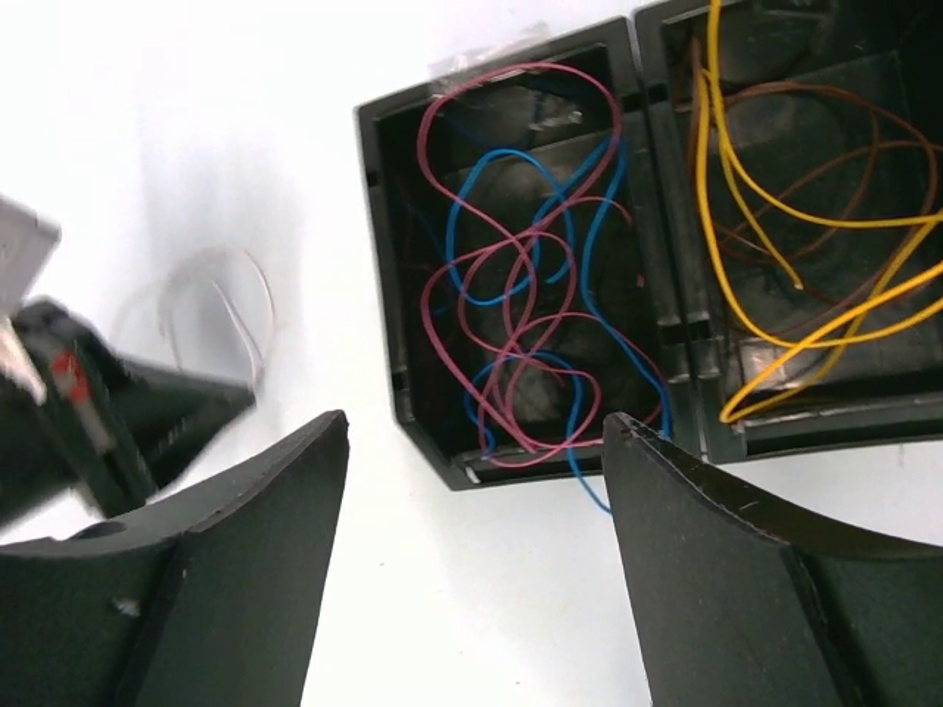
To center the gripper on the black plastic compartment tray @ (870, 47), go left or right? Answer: Looks like right.
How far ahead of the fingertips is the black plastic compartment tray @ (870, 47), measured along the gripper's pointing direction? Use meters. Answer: 0.175 m in the pointing direction.
